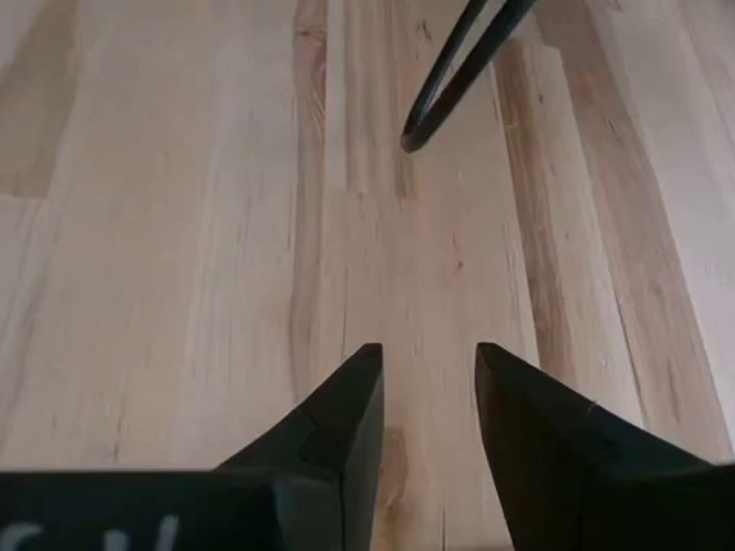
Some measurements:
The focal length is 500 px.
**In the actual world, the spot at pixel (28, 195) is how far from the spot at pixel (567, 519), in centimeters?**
18.4 centimeters

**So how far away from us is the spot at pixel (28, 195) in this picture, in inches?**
6.6 inches

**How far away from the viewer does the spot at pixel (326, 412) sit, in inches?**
2.8 inches

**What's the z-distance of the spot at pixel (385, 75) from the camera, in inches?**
9.0 inches

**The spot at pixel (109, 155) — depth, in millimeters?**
181 millimeters

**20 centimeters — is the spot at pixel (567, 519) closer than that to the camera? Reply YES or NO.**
YES

